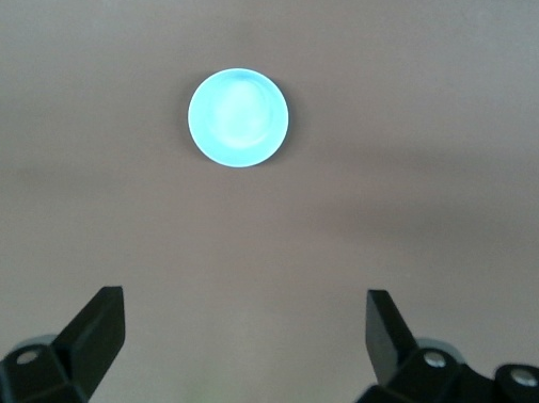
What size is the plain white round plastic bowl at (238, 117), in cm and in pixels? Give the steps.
Real size ~ 12.1 cm
Opposite edges: (203, 82), (273, 153)
Apparent size = sqrt((273 - 203)**2 + (153 - 82)**2) = 100 px
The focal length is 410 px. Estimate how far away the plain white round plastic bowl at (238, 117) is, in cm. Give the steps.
Distance = focal length * real size / apparent size = 410 * 12.1 / 100 = 49.6 cm
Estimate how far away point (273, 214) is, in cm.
57.0
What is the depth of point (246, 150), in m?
0.535
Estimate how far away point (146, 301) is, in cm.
59.9
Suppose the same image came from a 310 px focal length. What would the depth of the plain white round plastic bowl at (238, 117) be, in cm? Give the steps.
Distance = focal length * real size / apparent size = 310 * 12.1 / 100 = 37.5 cm
